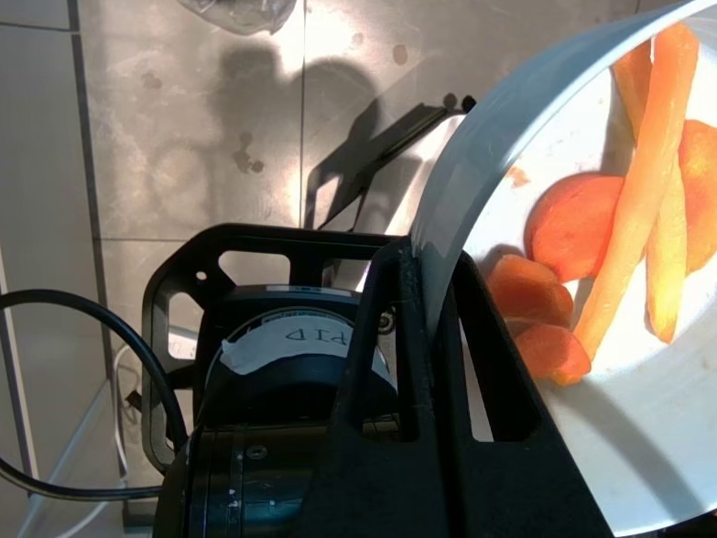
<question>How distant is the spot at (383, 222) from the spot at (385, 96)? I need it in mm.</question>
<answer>Around 241 mm</answer>
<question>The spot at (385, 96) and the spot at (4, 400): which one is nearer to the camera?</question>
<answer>The spot at (4, 400)</answer>
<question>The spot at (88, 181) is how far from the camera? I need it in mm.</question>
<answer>Around 1037 mm</answer>
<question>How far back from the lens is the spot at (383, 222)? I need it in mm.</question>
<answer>Around 1001 mm</answer>
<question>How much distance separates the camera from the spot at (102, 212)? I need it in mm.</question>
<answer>Around 1078 mm</answer>
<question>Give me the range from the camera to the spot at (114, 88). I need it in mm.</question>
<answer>Around 1021 mm</answer>
